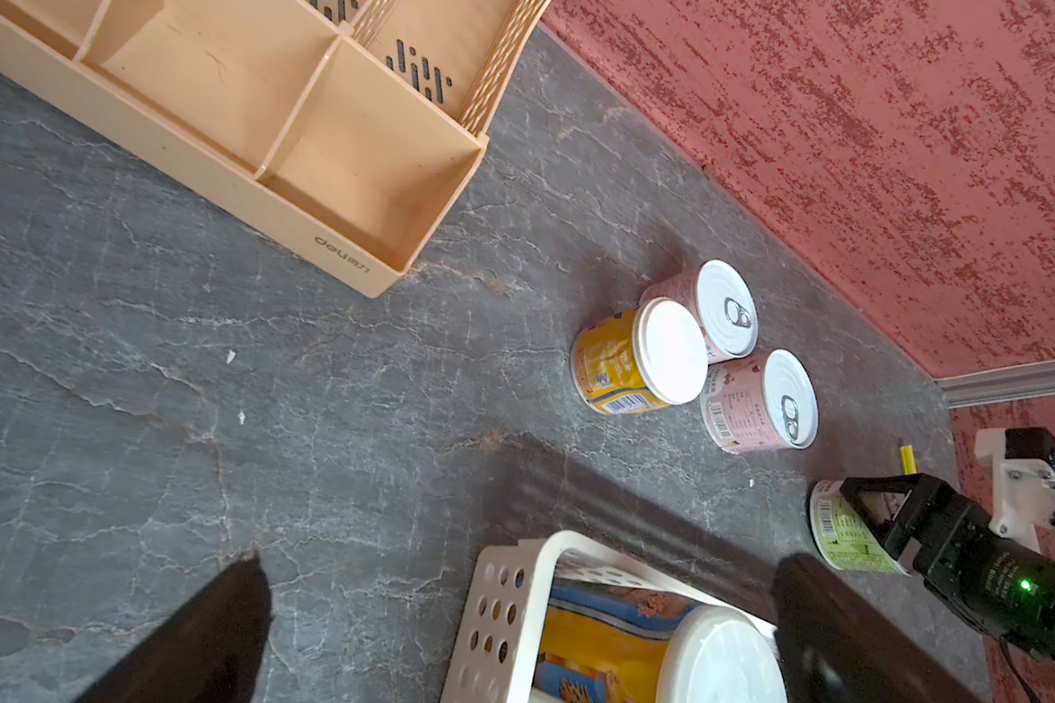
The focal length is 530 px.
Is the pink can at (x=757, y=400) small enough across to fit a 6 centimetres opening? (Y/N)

N

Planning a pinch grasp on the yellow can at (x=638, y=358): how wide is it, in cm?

6.4 centimetres

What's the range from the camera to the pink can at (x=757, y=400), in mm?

421 millimetres

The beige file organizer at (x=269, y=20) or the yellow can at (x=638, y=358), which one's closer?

the beige file organizer

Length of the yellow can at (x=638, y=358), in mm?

92 millimetres

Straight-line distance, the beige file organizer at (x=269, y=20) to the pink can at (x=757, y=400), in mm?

408 millimetres

